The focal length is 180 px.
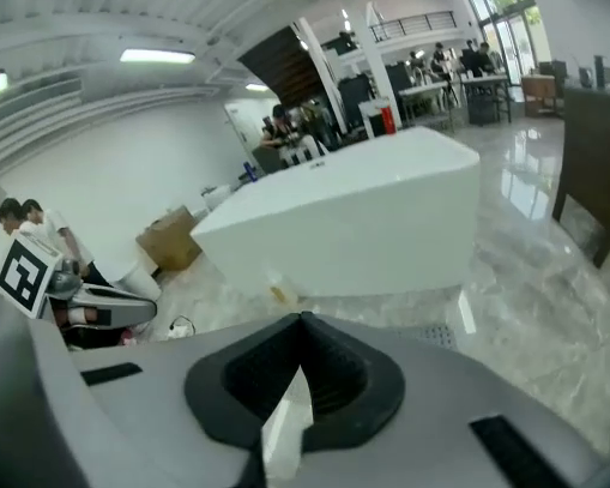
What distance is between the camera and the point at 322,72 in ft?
6.62

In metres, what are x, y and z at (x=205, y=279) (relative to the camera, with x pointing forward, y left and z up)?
(1.252, 0.737, -0.281)

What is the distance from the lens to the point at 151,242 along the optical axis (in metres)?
1.48

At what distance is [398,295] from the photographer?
640 millimetres

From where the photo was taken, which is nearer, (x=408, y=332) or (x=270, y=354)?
(x=270, y=354)

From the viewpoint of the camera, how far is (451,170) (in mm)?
347

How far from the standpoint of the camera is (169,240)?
4.556 feet

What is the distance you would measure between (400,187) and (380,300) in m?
0.43

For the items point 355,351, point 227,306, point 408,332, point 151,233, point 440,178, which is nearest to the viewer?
point 355,351

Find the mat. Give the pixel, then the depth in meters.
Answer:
(440, 333), 0.478 meters

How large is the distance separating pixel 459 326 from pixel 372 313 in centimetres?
30.3

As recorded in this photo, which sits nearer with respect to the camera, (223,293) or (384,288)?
(384,288)

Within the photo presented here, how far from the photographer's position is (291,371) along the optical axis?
101mm

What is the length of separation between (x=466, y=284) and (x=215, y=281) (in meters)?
1.38

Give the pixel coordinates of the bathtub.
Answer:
[361, 216]

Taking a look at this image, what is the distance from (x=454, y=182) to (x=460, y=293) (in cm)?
40.2

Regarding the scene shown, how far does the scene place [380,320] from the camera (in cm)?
60.8

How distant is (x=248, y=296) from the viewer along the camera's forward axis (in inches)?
37.98

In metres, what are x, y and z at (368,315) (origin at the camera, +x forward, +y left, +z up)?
(0.641, -0.234, -0.270)
